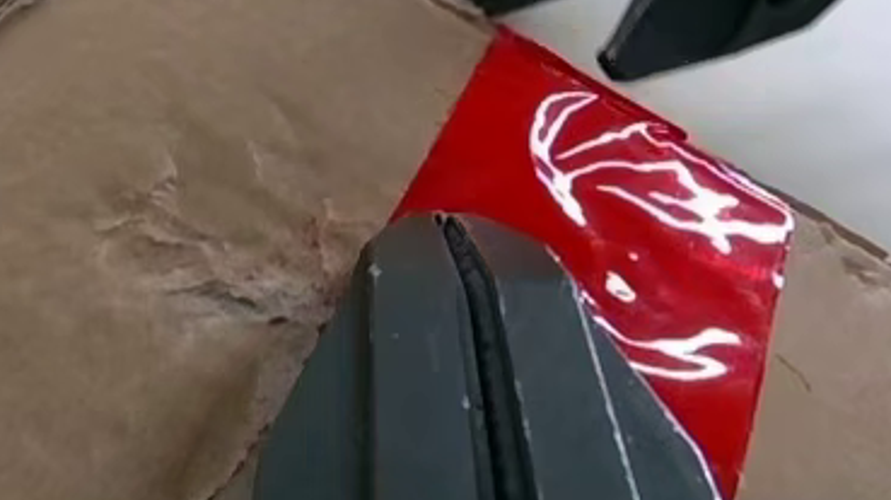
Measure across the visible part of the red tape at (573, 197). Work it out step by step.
Real size ≈ 4.9 cm
Opposite edges: (459, 99), (764, 362)
Size in the image = √((764 - 459)² + (362 - 99)²) = 403 px
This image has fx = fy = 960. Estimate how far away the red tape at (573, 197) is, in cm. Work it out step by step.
Depth = focal length · real size / size in the image = 960 · 4.9 / 403 = 11.7 cm
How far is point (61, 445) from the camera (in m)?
0.08
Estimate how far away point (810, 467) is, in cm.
10.6
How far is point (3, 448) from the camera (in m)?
0.08
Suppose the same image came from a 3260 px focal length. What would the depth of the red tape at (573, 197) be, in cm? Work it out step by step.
Depth = focal length · real size / size in the image = 3260 · 4.9 / 403 = 39.6 cm
